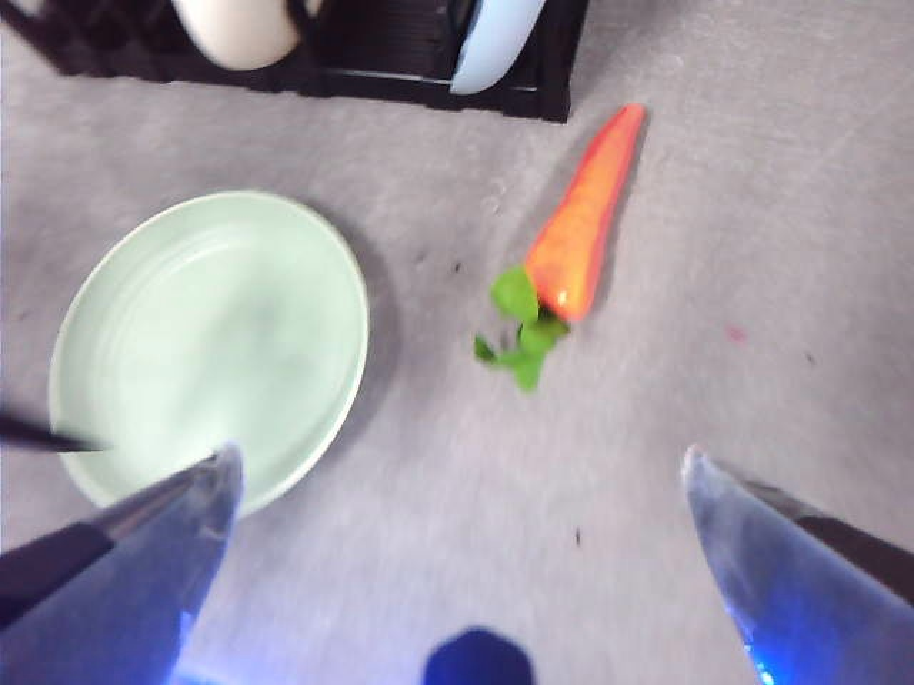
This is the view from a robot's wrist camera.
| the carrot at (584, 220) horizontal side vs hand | right |
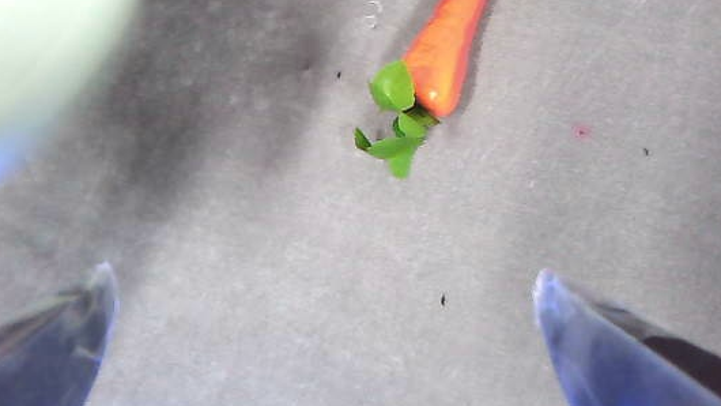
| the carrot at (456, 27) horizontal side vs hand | right |
